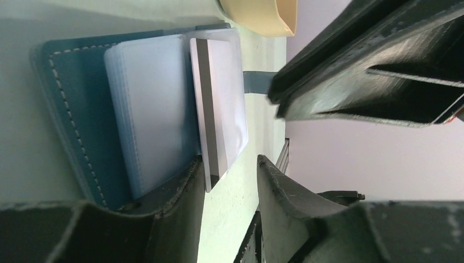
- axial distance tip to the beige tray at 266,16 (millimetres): 95
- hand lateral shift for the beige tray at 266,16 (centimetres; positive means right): +2.7
